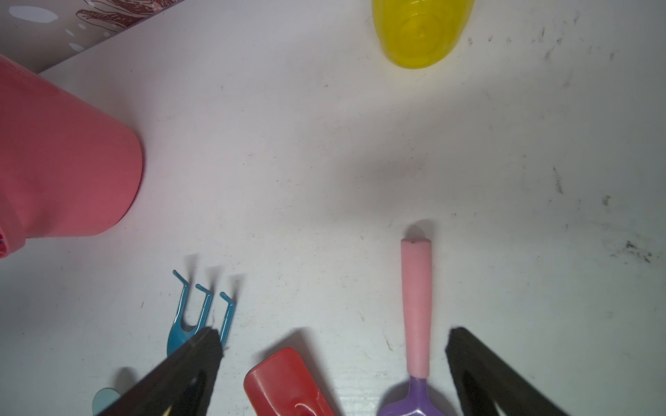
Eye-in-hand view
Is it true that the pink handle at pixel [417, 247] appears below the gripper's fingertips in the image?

no

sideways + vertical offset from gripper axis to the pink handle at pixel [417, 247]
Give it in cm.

right by 6.8 centimetres, down by 2.8 centimetres

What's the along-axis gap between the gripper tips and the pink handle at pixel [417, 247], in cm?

approx. 9.7 centimetres

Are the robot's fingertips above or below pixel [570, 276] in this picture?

below

